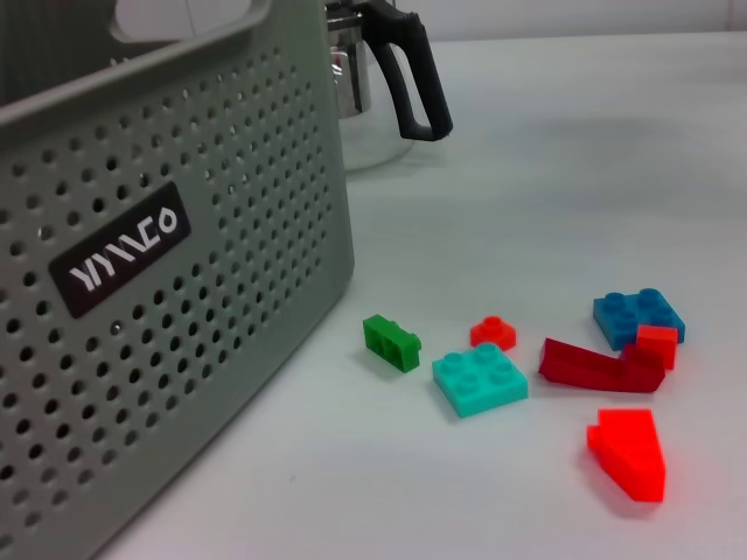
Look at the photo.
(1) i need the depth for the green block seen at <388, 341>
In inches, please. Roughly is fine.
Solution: 13 inches
